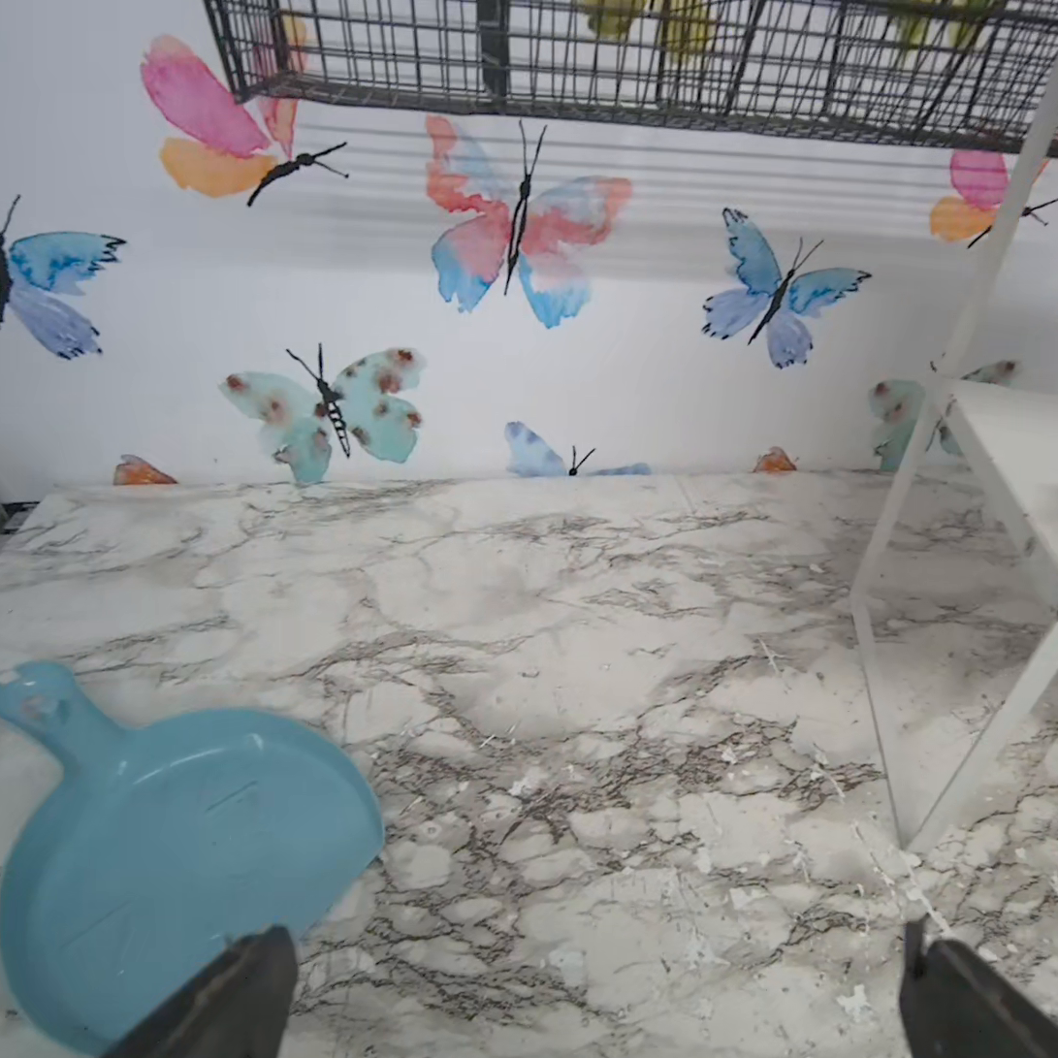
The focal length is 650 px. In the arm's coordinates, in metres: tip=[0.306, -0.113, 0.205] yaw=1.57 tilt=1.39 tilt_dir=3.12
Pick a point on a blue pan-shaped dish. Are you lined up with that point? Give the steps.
Blue pan-shaped dish: pixel (178, 847)
Going straight down, the gripper lands: below the picture
Gap right in the picture ≈ -0.174 m
Gap up in the picture ≈ 0.128 m
Picture right, in the arm's axes = (cos(yaw), sin(yaw)) = (cos(1.57), sin(1.57)) = (0.001, 1.000)
Picture up, in the arm's axes = (-sin(yaw), cos(yaw)) = (-1.000, 0.001)
Move = gap right × picture right + gap up × picture up = -0.174 × (0.001, 1.000) + 0.128 × (-1.000, 0.001) = (-0.128, -0.174) m
Target = tip + move = (0.306, -0.113) + (-0.128, -0.174) = (0.178, -0.287) m
Length of the move = √((-0.128)² + (-0.174)²) = 0.216 m
Lined up (within 0.02 m)? 0.216 ≥ 0.02, so no
